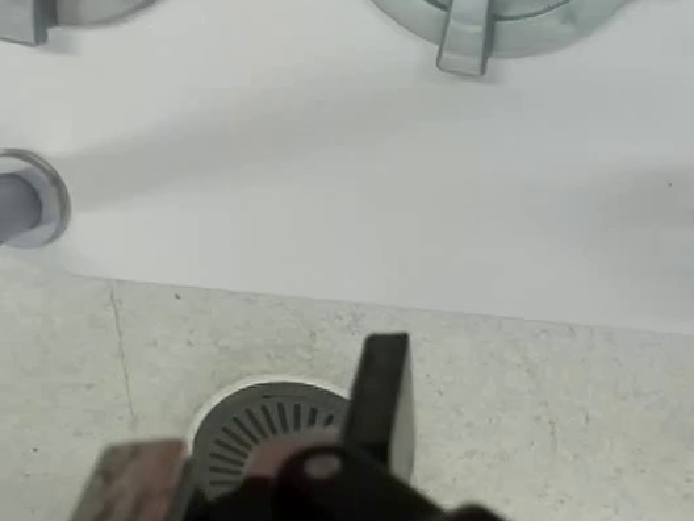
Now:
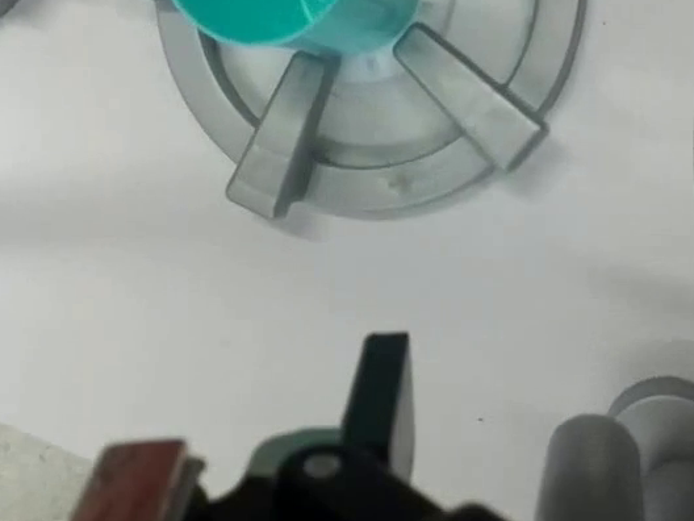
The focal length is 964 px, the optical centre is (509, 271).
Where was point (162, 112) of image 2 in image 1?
[345, 14]
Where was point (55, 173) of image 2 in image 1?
[268, 89]
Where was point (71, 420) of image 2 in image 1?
[337, 281]
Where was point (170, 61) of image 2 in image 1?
out of view
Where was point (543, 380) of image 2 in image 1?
out of view
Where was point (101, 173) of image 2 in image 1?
[307, 79]
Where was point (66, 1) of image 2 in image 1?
out of view
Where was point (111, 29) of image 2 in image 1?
out of view
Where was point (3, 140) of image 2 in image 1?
[216, 75]
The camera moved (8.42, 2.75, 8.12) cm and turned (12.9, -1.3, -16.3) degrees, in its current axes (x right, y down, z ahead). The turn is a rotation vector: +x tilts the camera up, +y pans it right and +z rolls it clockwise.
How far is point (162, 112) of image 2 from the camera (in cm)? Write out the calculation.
Same point in image 1: (345, 14)
Lens distortion: small
Without the rotation = (345, 14) rotated by (-12.9, 1.3, 16.3) degrees = (418, 204)
Shift in x = 418 - 162 = 256 px
Pixels from centre = 418 - 509 = -91 px
Depth = (focal length * move right - pixels from centre * move ahead) / shift = (964 * 8.42 - (-91) * 8.12) / 256 = (8116.88 - (-738.92)) / 256 = 8855.8 / 256 = 34.6 cm
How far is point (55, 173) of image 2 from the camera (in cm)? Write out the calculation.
Same point in image 1: (268, 89)
Lens distortion: small
Without the rotation = (268, 89) rotated by (-12.9, 1.3, 16.3) degrees = (325, 250)
Shift in x = 325 - 55 = 270 px
Pixels from centre = 325 - 509 = -184 px
Depth = (focal length * move right - pixels from centre * move ahead) / shift = (964 * 8.42 - (-184) * 8.12) / 270 = (8116.88 - (-1494.08)) / 270 = 9610.96 / 270 = 35.6 cm
